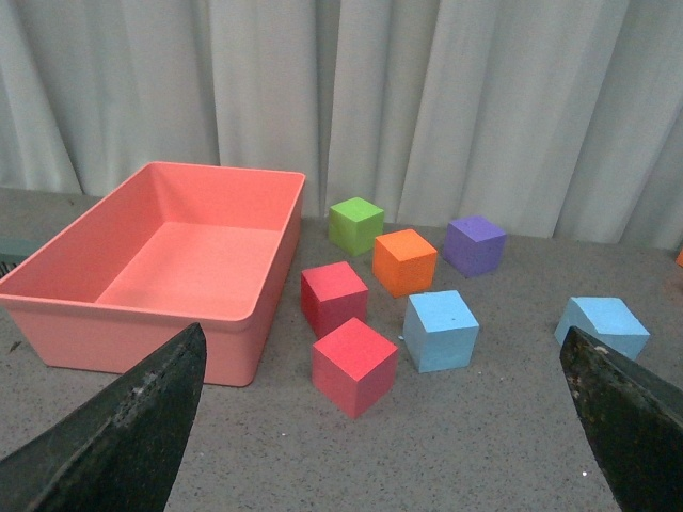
(1) Compute the depth of the smooth blue block at 440,324 in camera coordinates. Answer in centimeters. Roughly is fine. Spell it out.
Solution: Forty-three centimetres
(2) to reach the smooth blue block at 440,324 do the jaws go right? Write 1 for yes and 0 for no.
Solution: 1
